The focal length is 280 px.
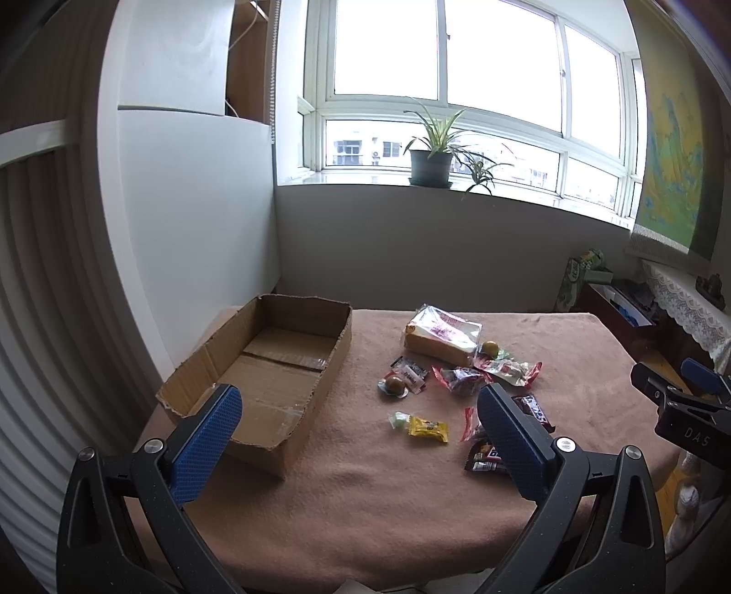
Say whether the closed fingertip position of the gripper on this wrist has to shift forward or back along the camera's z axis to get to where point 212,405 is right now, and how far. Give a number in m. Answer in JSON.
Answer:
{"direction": "back", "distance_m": 0.043}

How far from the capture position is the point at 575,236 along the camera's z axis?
0.846m

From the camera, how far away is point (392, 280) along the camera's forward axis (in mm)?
958

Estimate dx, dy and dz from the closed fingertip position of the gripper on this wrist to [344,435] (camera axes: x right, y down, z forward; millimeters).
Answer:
(-18, 111, 157)

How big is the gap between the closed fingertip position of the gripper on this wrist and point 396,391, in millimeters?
231

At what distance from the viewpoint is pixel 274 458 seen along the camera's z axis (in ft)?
0.692

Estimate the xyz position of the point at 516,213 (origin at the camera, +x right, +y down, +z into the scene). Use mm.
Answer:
(540, -310, 826)

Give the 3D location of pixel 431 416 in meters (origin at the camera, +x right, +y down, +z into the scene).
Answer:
(0.086, 0.136, 0.313)

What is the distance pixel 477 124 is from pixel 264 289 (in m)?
1.443

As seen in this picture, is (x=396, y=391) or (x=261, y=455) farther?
(x=396, y=391)

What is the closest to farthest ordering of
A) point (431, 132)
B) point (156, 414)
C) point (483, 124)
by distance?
point (156, 414) < point (431, 132) < point (483, 124)

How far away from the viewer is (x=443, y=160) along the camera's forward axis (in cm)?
76.8

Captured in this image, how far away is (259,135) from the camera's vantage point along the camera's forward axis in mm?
632

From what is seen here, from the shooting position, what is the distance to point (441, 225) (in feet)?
2.826

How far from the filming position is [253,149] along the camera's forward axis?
61.2cm

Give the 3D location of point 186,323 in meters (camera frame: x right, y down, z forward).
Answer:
(-0.290, 0.033, 0.403)

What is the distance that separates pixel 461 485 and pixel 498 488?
41mm

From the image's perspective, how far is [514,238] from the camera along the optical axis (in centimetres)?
87.0

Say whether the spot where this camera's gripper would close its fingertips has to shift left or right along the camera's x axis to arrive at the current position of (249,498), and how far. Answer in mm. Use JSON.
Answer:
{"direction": "left", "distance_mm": 107}

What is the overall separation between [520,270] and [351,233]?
2.100 ft

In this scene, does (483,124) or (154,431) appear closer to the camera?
(154,431)

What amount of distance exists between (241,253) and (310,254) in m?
0.319

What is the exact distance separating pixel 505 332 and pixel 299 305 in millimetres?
366

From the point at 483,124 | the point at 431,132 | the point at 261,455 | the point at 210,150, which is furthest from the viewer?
the point at 483,124

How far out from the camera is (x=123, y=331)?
0.901 ft

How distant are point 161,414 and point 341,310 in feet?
1.013
